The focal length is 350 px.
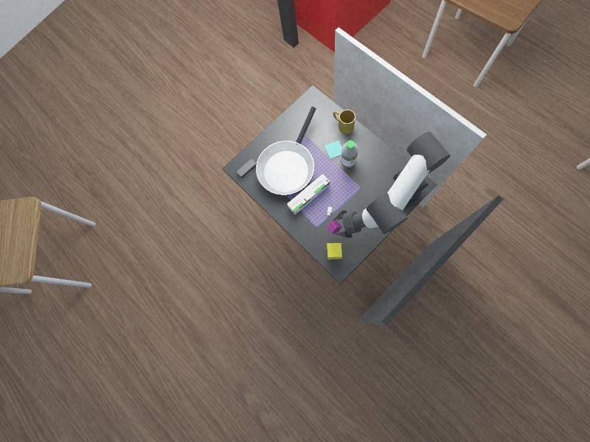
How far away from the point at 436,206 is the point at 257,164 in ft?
3.761

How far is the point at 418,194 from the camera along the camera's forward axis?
1.354m

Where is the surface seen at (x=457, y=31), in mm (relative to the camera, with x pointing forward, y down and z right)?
(2311, -1263, 1082)

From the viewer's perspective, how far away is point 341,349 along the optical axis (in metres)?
1.858

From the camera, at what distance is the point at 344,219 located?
3.916 feet

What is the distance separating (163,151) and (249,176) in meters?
1.077

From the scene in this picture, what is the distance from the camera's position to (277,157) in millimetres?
1484

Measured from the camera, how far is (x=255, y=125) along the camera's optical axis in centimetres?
226.5

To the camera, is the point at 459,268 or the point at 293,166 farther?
the point at 459,268

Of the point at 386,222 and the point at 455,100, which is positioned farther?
the point at 455,100

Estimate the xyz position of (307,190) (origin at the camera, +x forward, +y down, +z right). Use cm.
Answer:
(139.2, -12.3, 5.2)

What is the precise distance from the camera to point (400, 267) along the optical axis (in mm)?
1943

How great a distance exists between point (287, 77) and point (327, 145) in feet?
3.588

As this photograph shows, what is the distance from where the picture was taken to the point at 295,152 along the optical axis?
148.2 centimetres

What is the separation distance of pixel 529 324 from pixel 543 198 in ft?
2.332

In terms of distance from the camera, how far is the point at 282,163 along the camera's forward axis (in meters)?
1.475

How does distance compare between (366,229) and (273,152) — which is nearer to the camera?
(366,229)

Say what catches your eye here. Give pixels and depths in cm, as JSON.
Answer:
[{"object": "box", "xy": [308, 194], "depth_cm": 138.8}, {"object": "mug", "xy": [346, 118], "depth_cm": 149.0}, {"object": "tile", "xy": [333, 149], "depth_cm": 146.8}, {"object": "block", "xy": [246, 168], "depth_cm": 147.0}]
